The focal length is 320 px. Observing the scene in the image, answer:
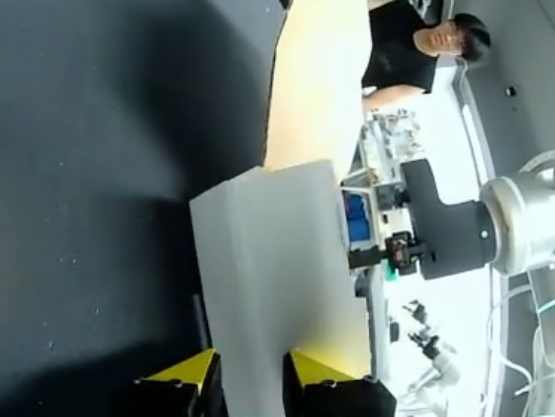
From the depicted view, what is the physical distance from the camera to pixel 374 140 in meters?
4.495

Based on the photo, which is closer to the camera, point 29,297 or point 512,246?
point 29,297

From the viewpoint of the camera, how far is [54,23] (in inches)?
3.35

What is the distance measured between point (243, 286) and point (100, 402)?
71 millimetres

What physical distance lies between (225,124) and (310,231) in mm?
130

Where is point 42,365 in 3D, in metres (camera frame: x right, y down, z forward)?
(-0.069, 0.045, 0.065)

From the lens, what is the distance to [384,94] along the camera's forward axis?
4.071 ft

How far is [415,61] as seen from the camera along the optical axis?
44.16 inches

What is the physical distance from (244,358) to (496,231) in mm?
244

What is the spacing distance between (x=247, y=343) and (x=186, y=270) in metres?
0.049

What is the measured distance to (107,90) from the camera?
0.114 meters

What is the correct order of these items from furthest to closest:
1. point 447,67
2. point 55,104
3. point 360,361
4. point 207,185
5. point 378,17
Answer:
point 447,67, point 378,17, point 207,185, point 360,361, point 55,104

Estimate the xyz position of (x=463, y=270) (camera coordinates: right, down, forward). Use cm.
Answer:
(17.0, 5.2, 24.7)

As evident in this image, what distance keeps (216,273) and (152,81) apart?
0.337 feet

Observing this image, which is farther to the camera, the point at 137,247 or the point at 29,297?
the point at 137,247

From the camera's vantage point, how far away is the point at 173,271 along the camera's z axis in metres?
0.136

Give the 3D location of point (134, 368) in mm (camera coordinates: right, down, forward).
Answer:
(-54, 60, 100)

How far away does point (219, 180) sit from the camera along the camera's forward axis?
7.59 inches

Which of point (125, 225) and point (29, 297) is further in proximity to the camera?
point (125, 225)

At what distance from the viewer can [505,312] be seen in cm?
363.5

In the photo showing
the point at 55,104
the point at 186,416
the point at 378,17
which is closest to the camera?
the point at 186,416

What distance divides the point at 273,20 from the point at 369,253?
40.1 centimetres

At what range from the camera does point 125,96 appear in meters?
0.124
